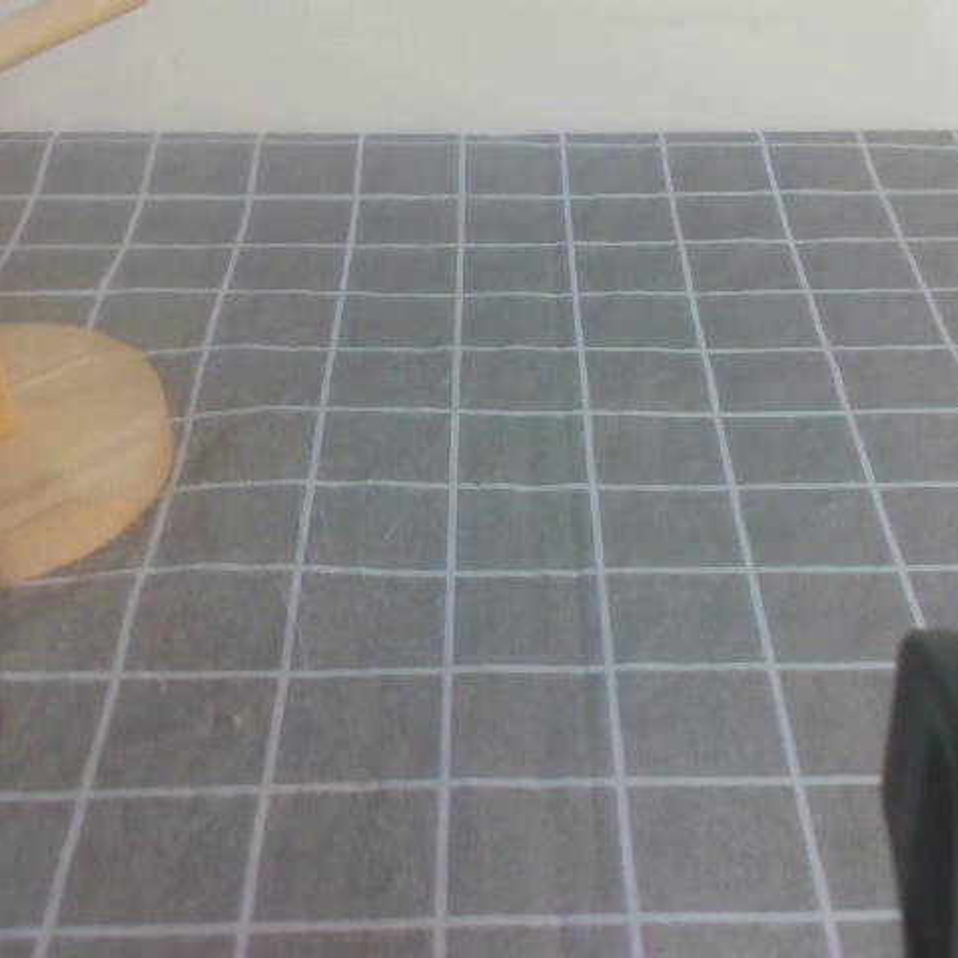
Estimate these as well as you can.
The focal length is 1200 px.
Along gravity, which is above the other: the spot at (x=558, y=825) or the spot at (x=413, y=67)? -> The one that's higher is the spot at (x=413, y=67).
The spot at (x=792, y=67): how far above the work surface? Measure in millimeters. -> Relative to the work surface, the height of the spot at (x=792, y=67) is 32 mm.
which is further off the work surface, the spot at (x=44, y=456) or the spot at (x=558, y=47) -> Of the spot at (x=44, y=456) and the spot at (x=558, y=47), the spot at (x=558, y=47) is higher.
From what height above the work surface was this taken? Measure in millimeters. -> The camera is 289 mm above the work surface.
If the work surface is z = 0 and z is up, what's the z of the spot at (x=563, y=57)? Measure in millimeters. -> Relative to the work surface, the height of the spot at (x=563, y=57) is 37 mm.
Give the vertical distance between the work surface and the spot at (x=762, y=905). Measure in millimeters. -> Relative to the work surface, the height of the spot at (x=762, y=905) is 0 mm.
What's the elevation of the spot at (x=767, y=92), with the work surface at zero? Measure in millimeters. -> The spot at (x=767, y=92) is 20 mm above the work surface.
